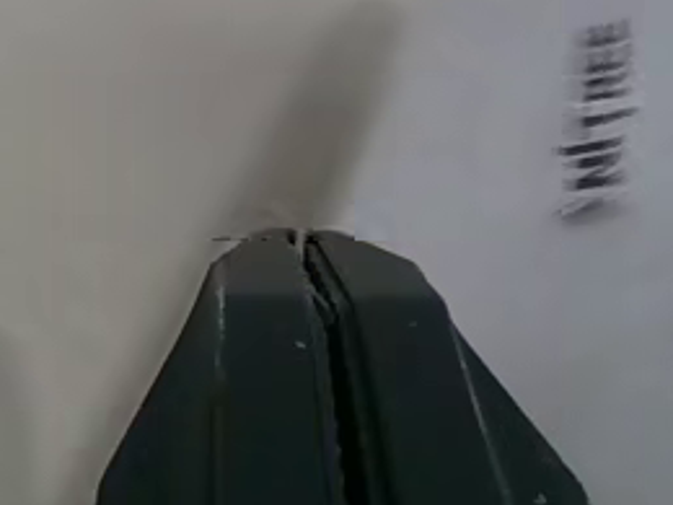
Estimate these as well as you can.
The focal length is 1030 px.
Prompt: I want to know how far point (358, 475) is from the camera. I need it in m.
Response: 0.064 m

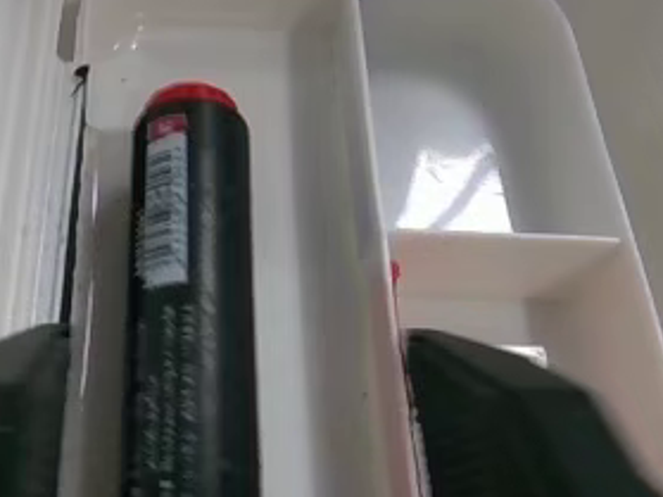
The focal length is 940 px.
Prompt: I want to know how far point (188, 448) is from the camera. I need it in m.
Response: 0.120 m

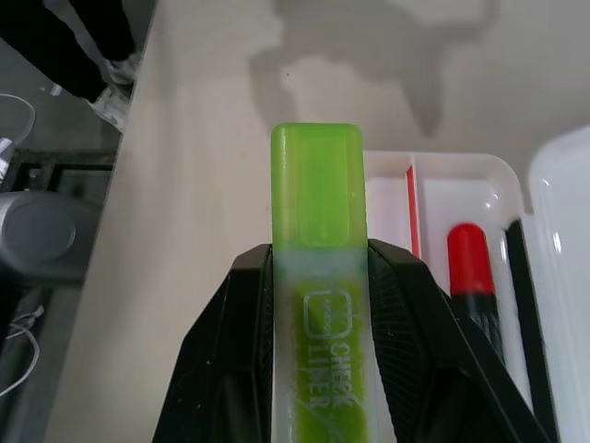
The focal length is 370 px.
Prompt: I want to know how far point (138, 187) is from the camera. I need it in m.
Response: 0.212 m

